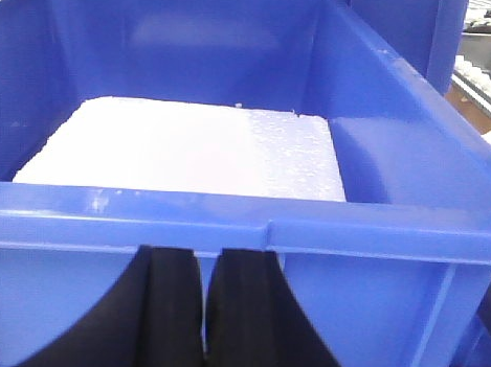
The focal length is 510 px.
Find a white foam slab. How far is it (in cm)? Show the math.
Position in the image: (182, 146)
Opposite edges: (48, 139), (335, 155)
Span in the image = √((335 − 48)² + (155 − 139)²) = 287 px
True span ≈ 24.7 cm
Distance from the camera = focal length × true span / span in the image = 510 × 24.7 / 287 = 43.9 cm
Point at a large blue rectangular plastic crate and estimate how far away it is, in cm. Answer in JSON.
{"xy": [182, 224], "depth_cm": 18.1}
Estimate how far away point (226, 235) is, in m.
0.183
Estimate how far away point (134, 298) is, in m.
0.095
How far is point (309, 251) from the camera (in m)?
0.191
